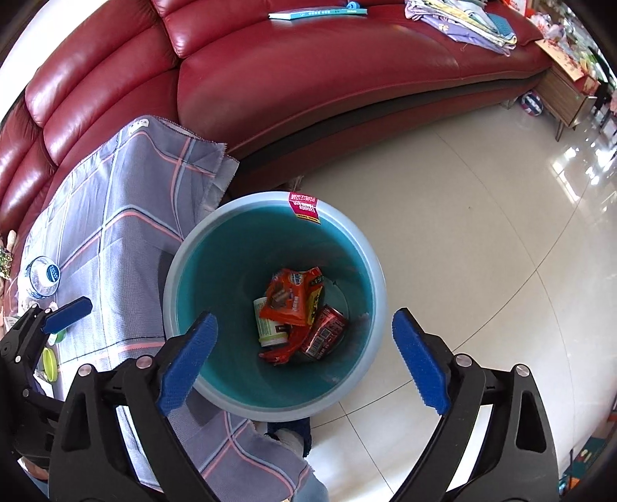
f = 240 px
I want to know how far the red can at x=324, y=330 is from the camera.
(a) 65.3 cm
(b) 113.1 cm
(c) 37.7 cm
c
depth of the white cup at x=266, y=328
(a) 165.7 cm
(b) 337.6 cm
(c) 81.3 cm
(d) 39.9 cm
d
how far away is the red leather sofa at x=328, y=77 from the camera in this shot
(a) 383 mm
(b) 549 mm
a
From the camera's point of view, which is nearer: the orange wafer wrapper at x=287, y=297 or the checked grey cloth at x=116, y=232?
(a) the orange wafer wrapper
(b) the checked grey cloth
b
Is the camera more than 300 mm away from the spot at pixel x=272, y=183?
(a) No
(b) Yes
b
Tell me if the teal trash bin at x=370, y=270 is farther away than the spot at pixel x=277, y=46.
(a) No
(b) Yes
a
